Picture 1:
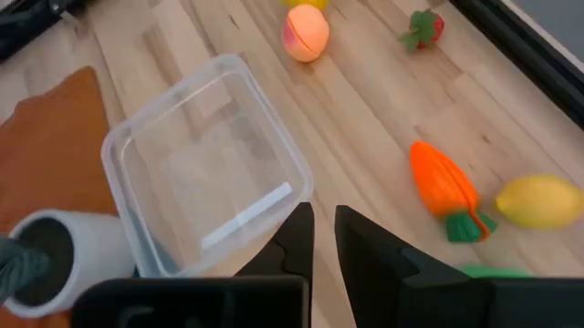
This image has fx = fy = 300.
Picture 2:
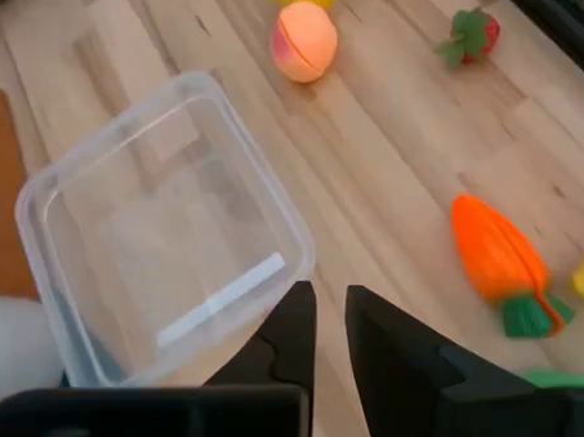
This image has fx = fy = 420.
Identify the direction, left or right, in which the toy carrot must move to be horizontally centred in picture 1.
left
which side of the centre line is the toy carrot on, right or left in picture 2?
right
